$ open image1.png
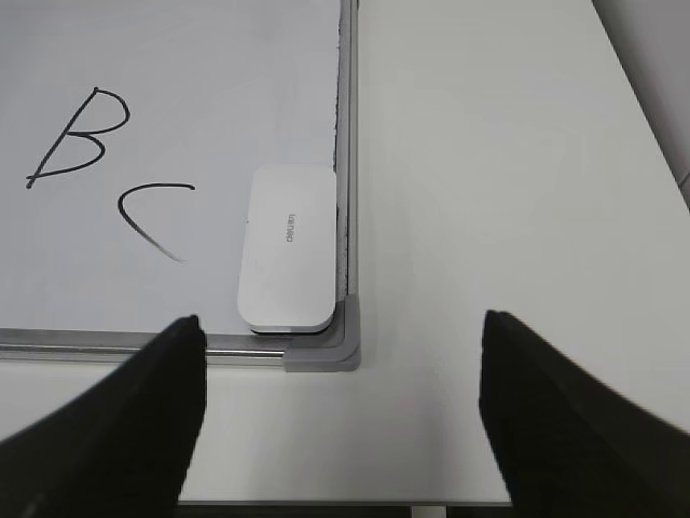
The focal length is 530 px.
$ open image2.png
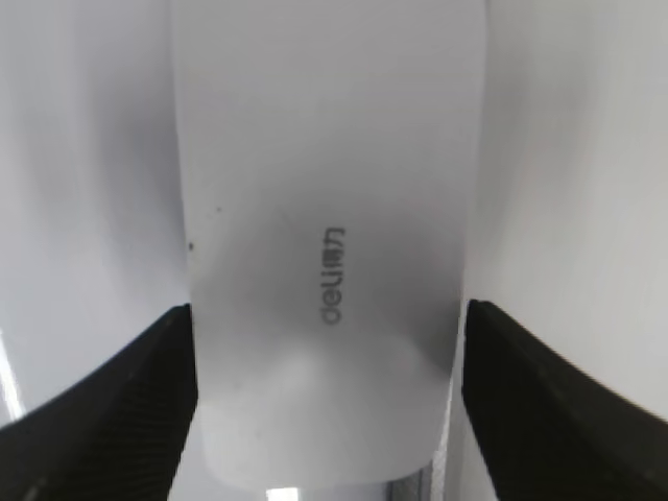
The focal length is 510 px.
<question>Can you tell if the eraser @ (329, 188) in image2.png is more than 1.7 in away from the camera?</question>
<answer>yes</answer>
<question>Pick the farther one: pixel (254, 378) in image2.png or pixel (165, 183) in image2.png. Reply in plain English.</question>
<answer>Looks like pixel (165, 183) in image2.png.</answer>
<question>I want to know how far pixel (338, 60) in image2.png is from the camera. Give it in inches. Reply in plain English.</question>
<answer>The camera is 3.8 in from pixel (338, 60) in image2.png.</answer>
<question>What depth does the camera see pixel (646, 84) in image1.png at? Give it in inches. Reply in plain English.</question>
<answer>The camera is 20.4 in from pixel (646, 84) in image1.png.</answer>
